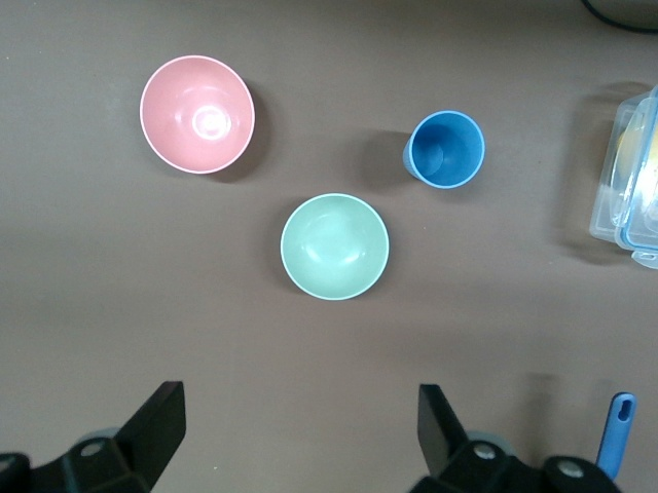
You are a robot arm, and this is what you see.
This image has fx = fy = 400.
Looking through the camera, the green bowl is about 54.5 centimetres away.
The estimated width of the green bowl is 13.5 centimetres.
